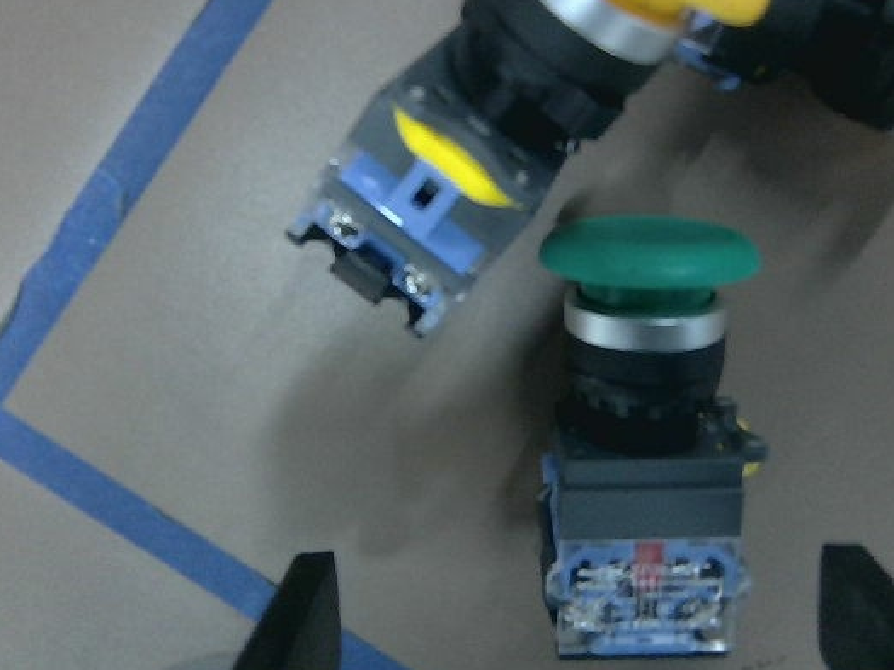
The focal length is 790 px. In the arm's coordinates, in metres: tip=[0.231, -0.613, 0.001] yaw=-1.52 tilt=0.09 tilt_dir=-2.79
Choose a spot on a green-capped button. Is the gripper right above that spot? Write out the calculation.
Green-capped button: pixel (632, 263)
Spot straight below the gripper: (571, 565)
Gap right in the picture ≈ 0.007 m
Gap up in the picture ≈ 0.066 m
Picture right, in the arm's axes = (cos(yaw), sin(yaw)) = (cos(-1.52), sin(-1.52)) = (0.051, -0.999)
Picture up, in the arm's axes = (-sin(yaw), cos(yaw)) = (0.999, 0.051)
Move = gap right · picture right + gap up · picture up = 0.007 · (0.051, -0.999) + 0.066 · (0.999, 0.051) = (0.066, -0.004) m
Goal = tip + move = (0.231, -0.613) + (0.066, -0.004) = (0.297, -0.617) m
Distance to move = √(0.066² + (-0.004)²) = 0.066 m
Lined up (within 0.02 m)? 0.066 ≥ 0.02, so no
